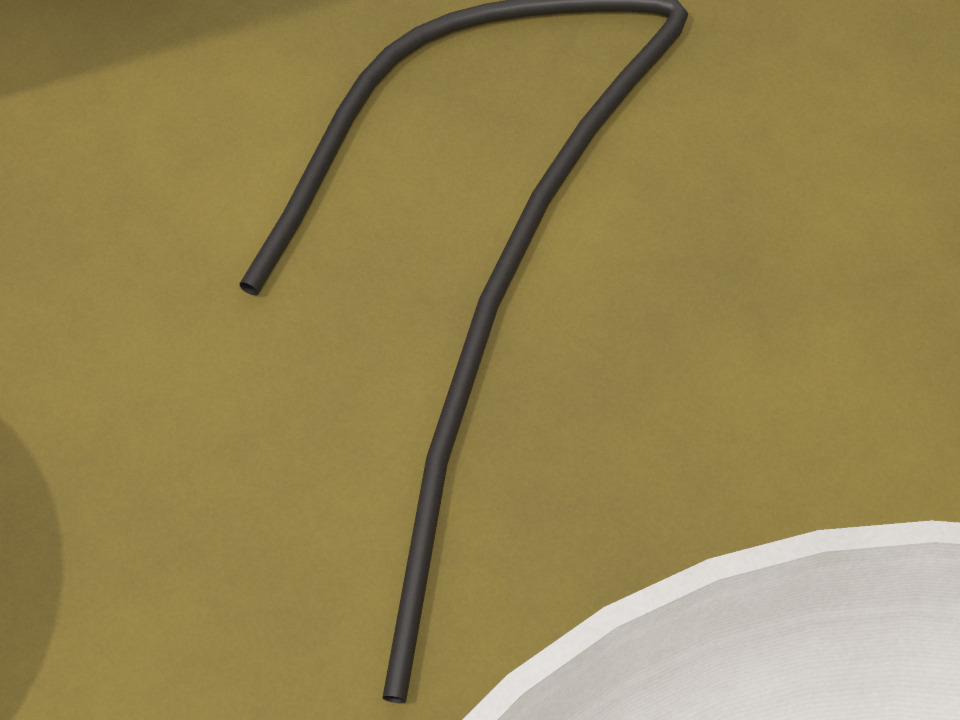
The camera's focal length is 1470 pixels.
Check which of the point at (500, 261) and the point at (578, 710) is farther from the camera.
point at (500, 261)

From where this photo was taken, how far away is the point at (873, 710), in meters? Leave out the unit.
0.211

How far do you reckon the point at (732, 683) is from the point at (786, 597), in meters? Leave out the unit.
0.016

